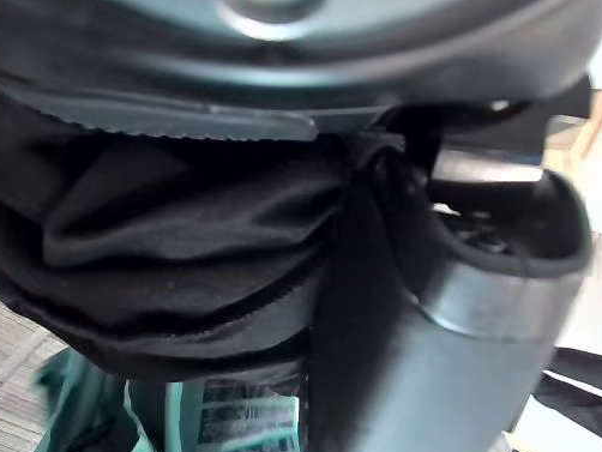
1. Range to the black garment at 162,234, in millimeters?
69 mm or so.
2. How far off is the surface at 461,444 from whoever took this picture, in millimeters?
That's 59 mm.
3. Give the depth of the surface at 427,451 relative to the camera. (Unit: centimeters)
Somewhere near 6.1 cm.
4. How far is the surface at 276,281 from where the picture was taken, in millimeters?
Roughly 79 mm from the viewpoint.
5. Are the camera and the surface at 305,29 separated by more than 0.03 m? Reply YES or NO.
YES.
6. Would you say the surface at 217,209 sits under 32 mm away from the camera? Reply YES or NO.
NO.
